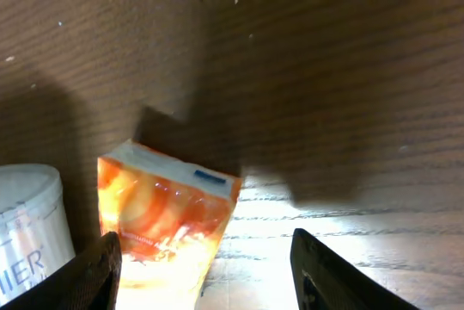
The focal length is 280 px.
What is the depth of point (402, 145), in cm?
9.3
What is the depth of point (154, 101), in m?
0.117
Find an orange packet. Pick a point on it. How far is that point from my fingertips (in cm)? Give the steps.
Where the fingertips would meet: at (200, 256), depth ≈ 9.5 cm
Orange packet: at (165, 211), depth ≈ 9.4 cm
Forward = object depth − fingertip depth = 9.4 − 9.5 = -0.1 cm
Right of the fingertips ≈ -1.2 cm
Down from the fingertips ≈ -1.6 cm
Straight-line distance = √(forward² + right² + down²) = √((-0.1)² + (-1.2)² + (-1.6)²) = 2.0 cm
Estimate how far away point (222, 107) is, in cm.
10.9
